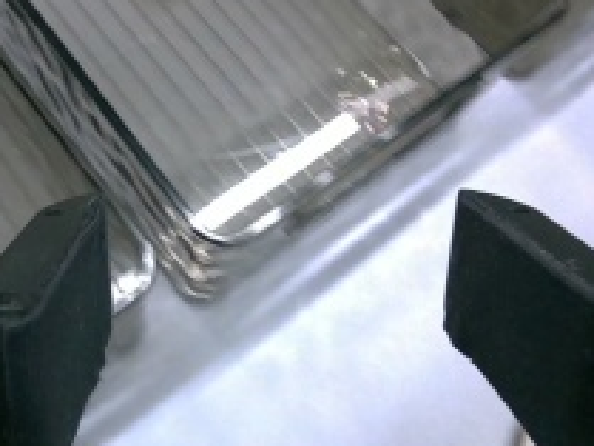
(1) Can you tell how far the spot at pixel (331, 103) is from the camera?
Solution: 0.267 m
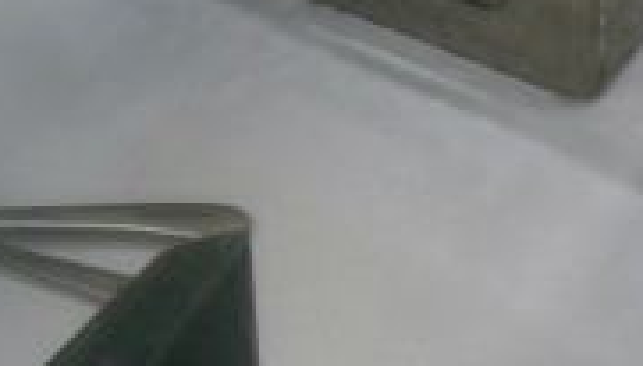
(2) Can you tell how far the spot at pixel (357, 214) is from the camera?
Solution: 0.267 m
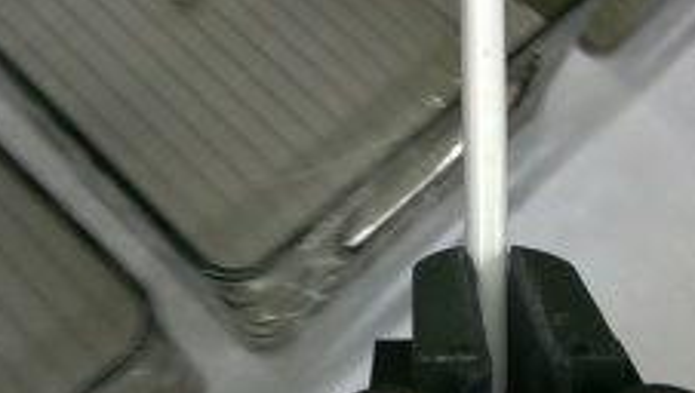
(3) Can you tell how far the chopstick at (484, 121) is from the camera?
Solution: 0.097 m
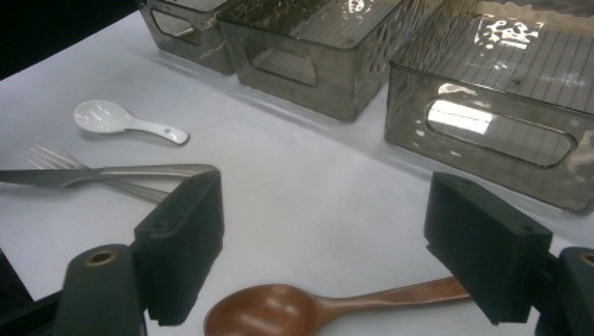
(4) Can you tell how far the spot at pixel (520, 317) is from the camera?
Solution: 0.070 m
